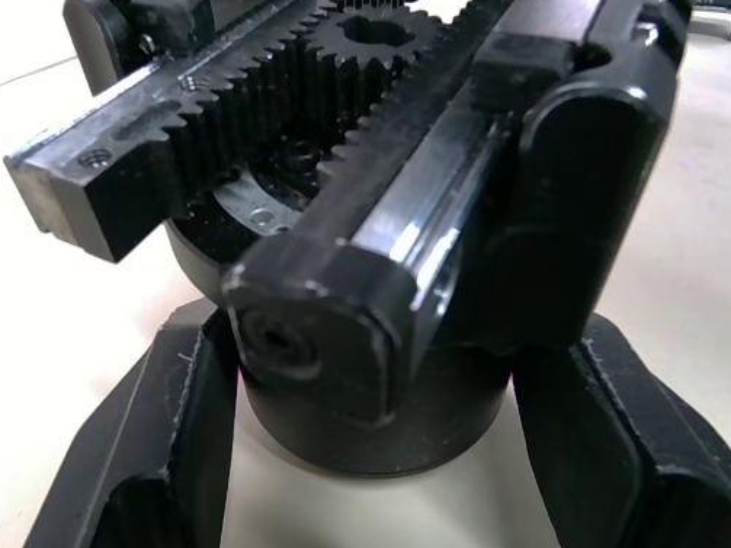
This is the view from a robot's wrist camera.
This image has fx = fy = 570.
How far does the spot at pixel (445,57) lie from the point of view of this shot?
6.4 cm.

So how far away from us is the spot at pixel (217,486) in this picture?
7.1 cm.

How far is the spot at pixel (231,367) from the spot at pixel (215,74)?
3.9 cm.

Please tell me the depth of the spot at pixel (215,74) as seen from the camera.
6.4 cm.

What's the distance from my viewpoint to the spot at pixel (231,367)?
7.9 cm.

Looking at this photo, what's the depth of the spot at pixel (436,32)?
6.9 cm.

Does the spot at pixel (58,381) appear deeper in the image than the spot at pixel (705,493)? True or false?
True.

